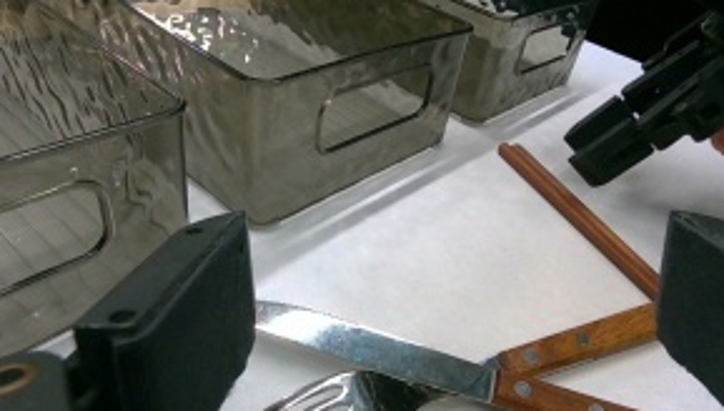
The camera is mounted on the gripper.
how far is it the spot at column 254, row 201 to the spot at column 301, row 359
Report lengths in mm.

Approximately 78 mm

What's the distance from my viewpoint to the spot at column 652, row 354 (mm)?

Approximately 224 mm

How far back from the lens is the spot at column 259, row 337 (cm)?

Approximately 21.1 cm

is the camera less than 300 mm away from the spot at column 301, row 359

Yes

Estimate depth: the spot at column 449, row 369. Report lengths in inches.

Approximately 7.6 in

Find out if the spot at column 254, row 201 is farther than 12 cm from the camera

Yes

